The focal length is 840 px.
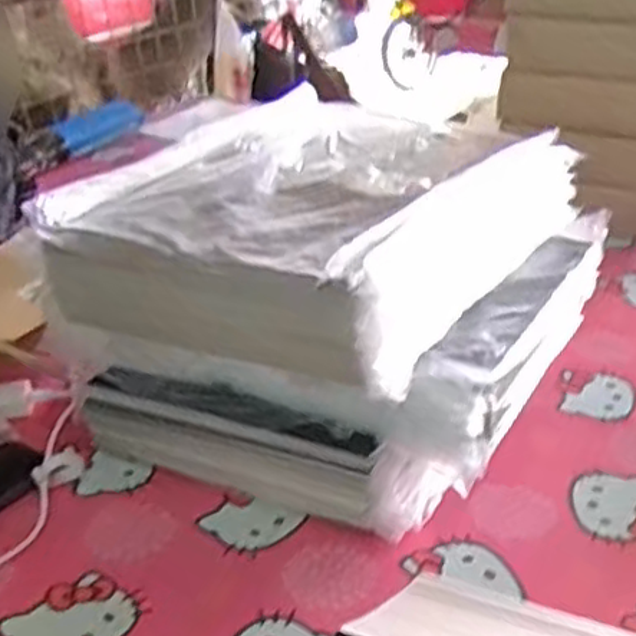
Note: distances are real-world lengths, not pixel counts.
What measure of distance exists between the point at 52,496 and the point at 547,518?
38.5 centimetres

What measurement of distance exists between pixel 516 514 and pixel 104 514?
12.49 inches

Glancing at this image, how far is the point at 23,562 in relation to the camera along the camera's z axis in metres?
0.62

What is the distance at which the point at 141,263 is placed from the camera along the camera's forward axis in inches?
23.64

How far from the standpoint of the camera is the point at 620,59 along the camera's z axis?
1.01 meters

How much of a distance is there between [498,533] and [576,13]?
0.67 meters

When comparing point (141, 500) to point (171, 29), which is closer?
point (141, 500)

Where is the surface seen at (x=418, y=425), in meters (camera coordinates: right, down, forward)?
(0.071, 0.076, 0.589)

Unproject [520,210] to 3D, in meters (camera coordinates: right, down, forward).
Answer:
(0.174, -0.091, 0.727)

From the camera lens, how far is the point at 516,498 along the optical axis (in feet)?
2.09

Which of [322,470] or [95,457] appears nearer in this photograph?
[322,470]

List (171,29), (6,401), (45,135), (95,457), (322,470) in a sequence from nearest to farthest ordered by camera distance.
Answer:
(322,470) < (95,457) < (6,401) < (45,135) < (171,29)

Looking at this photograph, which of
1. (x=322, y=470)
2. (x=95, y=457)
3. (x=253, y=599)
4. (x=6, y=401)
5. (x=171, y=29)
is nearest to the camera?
(x=253, y=599)

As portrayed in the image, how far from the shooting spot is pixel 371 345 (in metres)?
0.53

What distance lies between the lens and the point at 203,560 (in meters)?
0.60

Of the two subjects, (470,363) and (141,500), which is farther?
(141,500)

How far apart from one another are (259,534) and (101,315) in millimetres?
198

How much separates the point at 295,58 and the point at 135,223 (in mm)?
1465

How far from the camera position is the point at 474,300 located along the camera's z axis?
0.66 metres

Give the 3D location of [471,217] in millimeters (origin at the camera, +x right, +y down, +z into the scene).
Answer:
(119, -77, 661)

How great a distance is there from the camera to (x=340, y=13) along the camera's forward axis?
204.8 cm

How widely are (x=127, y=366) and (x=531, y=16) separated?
25.83 inches

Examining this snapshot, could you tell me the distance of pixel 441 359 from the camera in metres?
0.58
